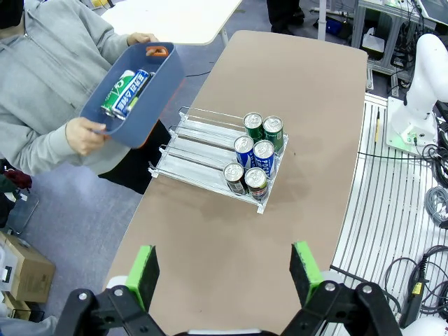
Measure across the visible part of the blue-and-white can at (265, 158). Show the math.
True size ≈ 4.7 cm
Edge pixels: (255, 159), (274, 158)
Size in the image = sqrt((274 - 255)^2 + (159 - 158)^2) = 19 px
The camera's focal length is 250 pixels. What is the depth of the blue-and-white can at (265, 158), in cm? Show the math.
Distance = focal length * true size / size in the image = 250 * 4.7 / 19 = 61.8 cm
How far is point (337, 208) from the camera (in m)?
0.643
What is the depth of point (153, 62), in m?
0.722
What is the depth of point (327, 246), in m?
0.609
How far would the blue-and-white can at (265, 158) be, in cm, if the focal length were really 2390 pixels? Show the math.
Distance = focal length * true size / size in the image = 2390 * 4.7 / 19 = 591.2 cm
